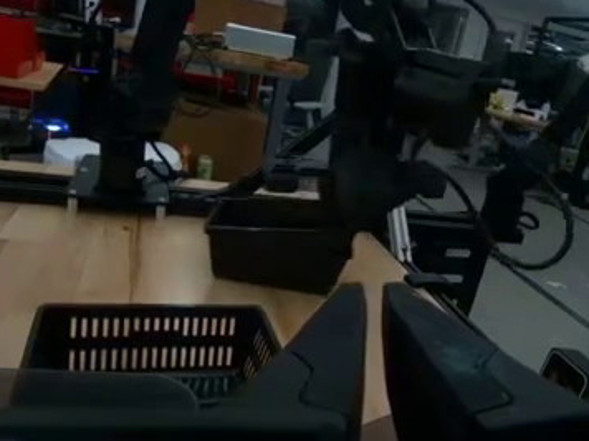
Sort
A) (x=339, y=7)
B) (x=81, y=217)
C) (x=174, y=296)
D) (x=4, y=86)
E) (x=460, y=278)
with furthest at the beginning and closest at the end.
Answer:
(x=4, y=86), (x=460, y=278), (x=81, y=217), (x=174, y=296), (x=339, y=7)

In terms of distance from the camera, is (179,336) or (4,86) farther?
(4,86)

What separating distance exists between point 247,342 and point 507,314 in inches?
85.58

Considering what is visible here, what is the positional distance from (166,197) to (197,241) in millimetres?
105

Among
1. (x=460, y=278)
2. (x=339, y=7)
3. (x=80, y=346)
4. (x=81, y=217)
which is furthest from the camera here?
(x=460, y=278)

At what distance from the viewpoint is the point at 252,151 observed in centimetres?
257.0

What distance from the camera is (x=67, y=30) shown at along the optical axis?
124.15 inches

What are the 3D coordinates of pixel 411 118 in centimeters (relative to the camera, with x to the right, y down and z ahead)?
(10.0, -8.8, 45.3)

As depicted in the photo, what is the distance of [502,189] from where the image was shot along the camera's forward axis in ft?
2.588

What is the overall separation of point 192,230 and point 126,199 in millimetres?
100

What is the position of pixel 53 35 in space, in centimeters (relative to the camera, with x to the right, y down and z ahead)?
(-137.9, -106.6, 316.1)

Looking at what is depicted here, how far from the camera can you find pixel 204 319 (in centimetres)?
40.1

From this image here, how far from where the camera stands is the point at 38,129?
10.852 ft

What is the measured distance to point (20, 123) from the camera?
3380mm

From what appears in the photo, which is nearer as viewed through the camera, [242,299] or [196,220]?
[242,299]

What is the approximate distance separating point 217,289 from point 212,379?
177mm

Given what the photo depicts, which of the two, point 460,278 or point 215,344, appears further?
point 460,278

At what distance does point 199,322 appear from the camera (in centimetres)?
40.2

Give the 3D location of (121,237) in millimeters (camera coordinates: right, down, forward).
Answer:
(-206, 20, 658)

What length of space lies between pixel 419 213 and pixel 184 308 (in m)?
0.495

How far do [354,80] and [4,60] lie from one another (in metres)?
2.379

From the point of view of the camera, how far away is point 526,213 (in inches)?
33.59

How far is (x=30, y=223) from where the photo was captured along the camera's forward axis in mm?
654
